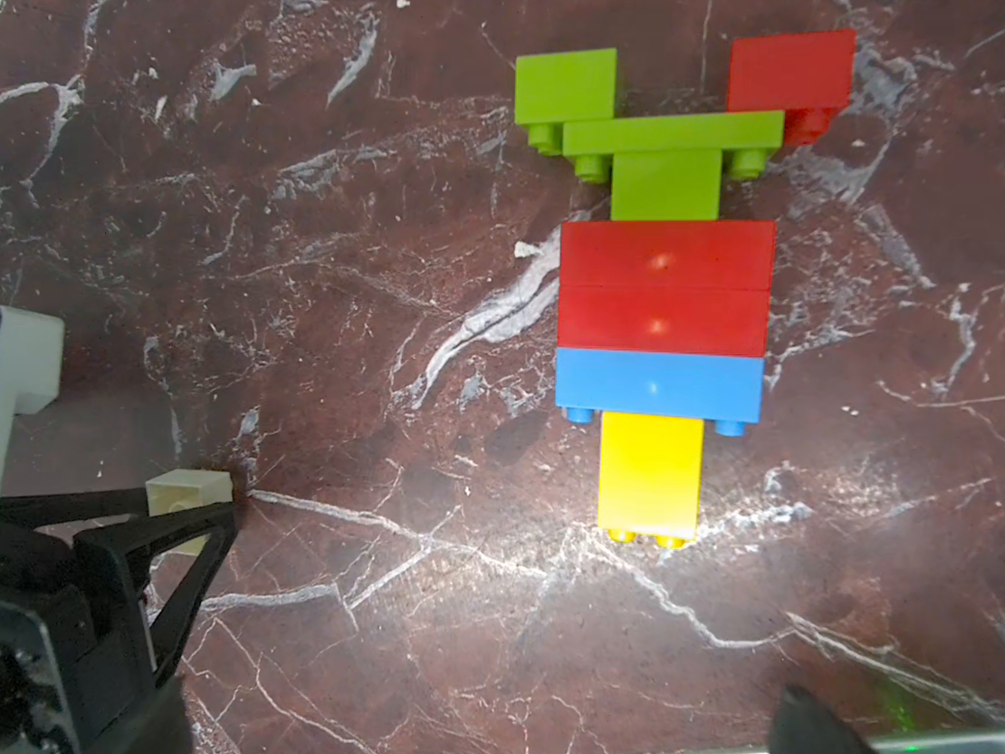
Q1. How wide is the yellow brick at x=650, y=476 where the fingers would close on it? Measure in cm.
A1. 3.2 cm

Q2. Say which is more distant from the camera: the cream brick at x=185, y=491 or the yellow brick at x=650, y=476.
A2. the cream brick

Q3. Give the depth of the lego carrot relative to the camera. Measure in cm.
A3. 19.3 cm

